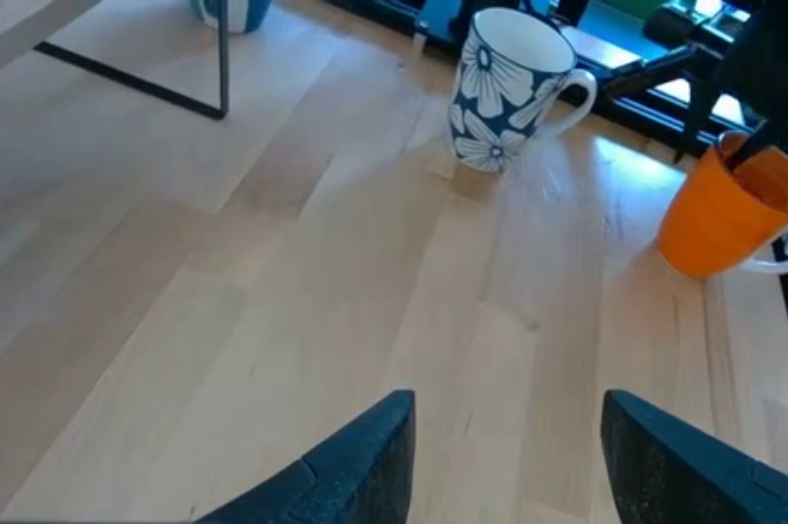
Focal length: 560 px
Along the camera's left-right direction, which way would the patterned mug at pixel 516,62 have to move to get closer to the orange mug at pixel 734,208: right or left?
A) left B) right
B) right

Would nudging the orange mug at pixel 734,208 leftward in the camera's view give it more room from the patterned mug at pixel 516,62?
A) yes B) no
B) no

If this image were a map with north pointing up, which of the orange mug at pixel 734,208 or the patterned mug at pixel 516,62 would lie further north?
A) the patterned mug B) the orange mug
A) the patterned mug

